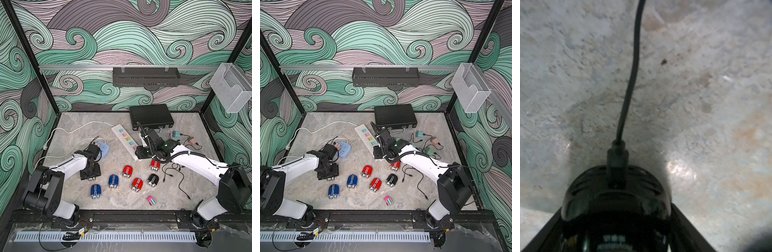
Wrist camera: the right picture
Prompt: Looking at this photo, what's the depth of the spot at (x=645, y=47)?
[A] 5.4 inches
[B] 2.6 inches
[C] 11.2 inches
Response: B

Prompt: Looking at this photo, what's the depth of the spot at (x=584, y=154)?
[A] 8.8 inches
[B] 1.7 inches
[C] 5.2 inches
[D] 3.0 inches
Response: D

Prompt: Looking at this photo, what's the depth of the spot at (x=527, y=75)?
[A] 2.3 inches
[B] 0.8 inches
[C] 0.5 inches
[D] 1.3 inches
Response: A

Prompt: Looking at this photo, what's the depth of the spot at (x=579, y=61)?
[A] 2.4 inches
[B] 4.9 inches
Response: A

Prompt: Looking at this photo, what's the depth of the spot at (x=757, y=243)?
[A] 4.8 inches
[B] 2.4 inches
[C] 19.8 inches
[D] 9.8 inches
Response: A

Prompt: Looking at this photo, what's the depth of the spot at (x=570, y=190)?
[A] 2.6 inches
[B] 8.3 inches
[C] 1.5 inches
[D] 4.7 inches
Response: A

